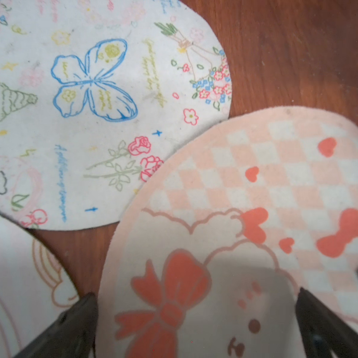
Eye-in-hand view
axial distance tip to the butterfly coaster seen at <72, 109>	62 millimeters
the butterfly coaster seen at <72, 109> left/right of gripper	Left
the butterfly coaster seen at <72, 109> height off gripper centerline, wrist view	Up by 71 millimeters
